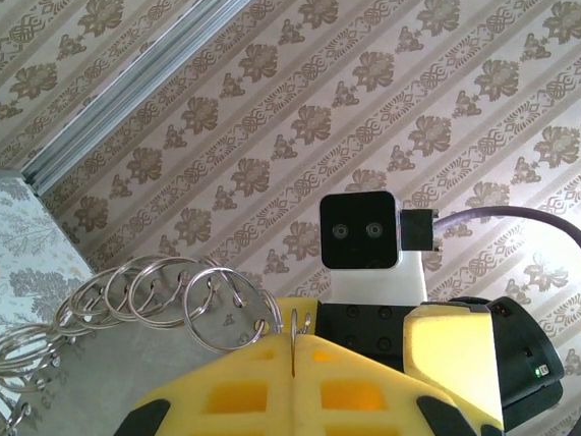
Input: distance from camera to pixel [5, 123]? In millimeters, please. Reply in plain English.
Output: 575 mm from the camera.
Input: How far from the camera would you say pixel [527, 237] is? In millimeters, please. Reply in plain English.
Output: Depth: 632 mm.
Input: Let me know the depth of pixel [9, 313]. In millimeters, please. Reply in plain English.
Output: 457 mm, roughly.
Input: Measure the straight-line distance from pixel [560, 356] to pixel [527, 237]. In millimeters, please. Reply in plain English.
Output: Just about 193 mm.
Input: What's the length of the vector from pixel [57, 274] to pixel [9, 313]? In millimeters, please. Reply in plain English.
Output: Somewhere around 113 mm.
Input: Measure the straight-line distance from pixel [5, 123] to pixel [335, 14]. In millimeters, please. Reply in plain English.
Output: Best guess: 544 mm.
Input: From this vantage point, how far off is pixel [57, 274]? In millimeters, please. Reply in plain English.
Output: Close to 565 mm.
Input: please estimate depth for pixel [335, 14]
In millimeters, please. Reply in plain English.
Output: It's roughly 654 mm from the lens.
